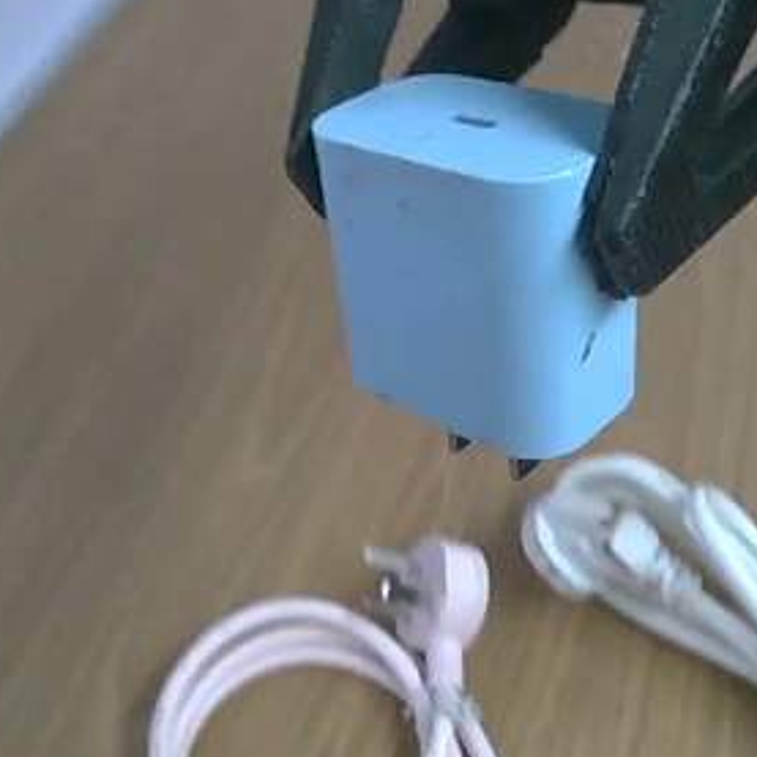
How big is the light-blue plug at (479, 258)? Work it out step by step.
True size ≈ 5.4 cm
Endpoints: (454, 74), (507, 455)
Size in pixels = √((507 - 454)² + (455 - 74)²) = 385 px
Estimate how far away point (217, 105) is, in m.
0.58
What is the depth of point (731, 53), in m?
0.13
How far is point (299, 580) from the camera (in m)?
0.38
